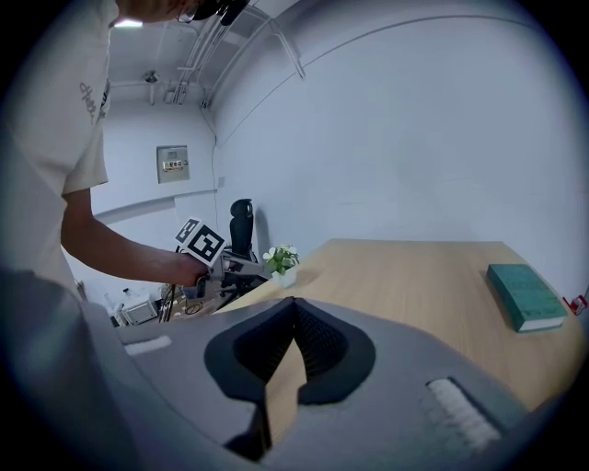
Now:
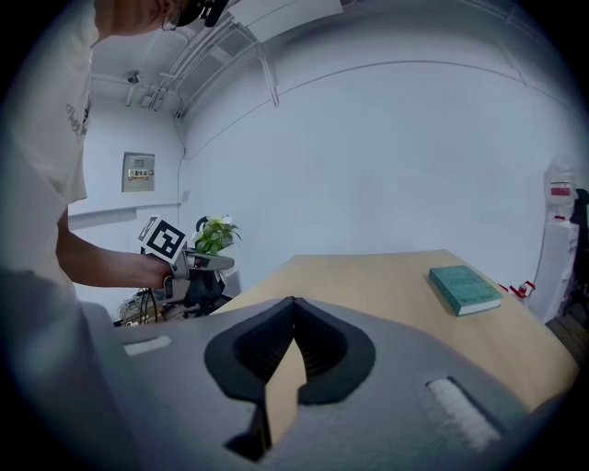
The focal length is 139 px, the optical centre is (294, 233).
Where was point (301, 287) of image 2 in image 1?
[335, 277]
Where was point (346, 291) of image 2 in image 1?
[389, 285]
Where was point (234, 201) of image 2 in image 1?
[267, 182]
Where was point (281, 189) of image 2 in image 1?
[315, 167]
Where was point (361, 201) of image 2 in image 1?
[408, 178]
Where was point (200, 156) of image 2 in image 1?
[230, 142]
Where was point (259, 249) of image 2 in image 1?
[293, 232]
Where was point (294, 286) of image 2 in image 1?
[328, 275]
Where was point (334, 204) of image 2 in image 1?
[376, 181]
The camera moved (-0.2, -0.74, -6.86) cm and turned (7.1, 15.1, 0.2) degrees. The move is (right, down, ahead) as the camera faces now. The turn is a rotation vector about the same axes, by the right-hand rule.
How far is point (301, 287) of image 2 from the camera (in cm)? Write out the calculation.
Same point in image 1: (335, 277)
Lens distortion: small
Corrected for the turn = (335, 277) rotated by (-7.1, -15.1, -0.2) degrees = (298, 294)
Shift in y = 294 - 287 = 7 px, too small to triangulate
Depth by eye ≈ 53.4 cm
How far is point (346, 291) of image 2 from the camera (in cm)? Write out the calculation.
Same point in image 1: (389, 285)
Lens distortion: too large to triangulate
Depth by eye ≈ 45.9 cm
